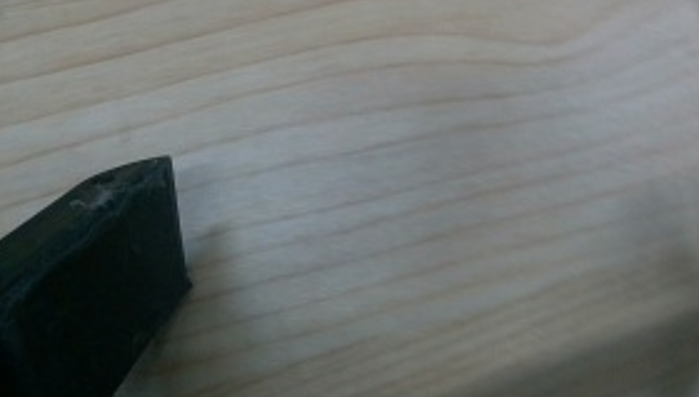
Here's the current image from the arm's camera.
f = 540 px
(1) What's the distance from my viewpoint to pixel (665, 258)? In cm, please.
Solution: Maybe 9.4 centimeters.
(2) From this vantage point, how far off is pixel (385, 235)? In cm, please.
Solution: Estimated at 10.0 centimeters.
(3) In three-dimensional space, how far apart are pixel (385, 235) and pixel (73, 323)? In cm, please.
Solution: I'd say 5.2 centimeters.
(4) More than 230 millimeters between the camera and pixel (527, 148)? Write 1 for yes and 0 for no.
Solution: 0
